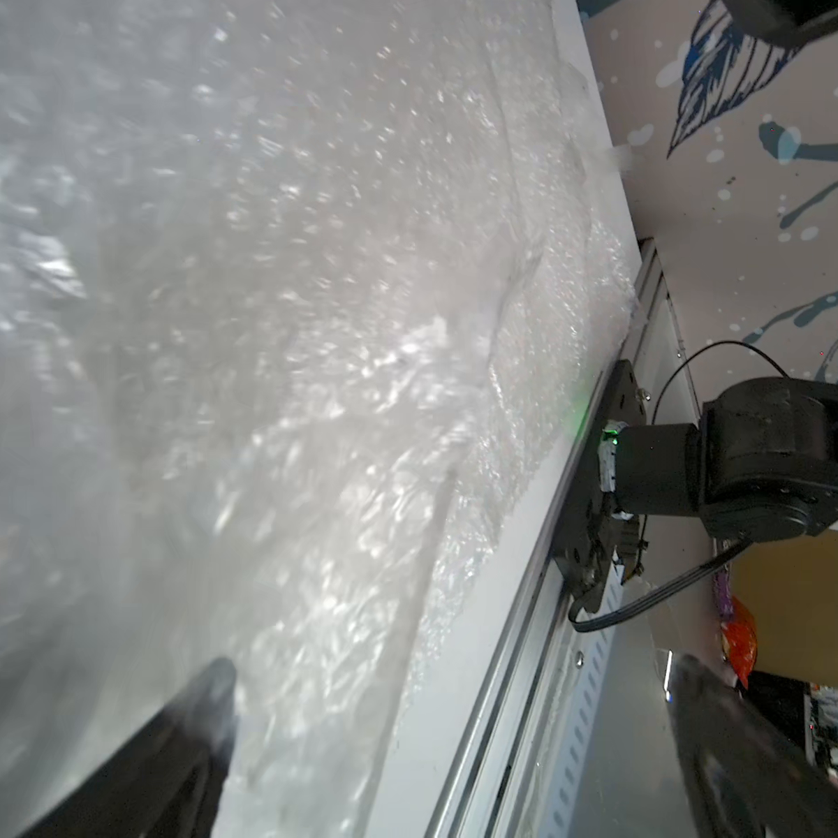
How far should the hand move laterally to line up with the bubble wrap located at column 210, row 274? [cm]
Left 6.8 centimetres.
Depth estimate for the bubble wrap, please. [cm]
13.2 centimetres.
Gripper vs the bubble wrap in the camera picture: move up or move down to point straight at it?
Up.
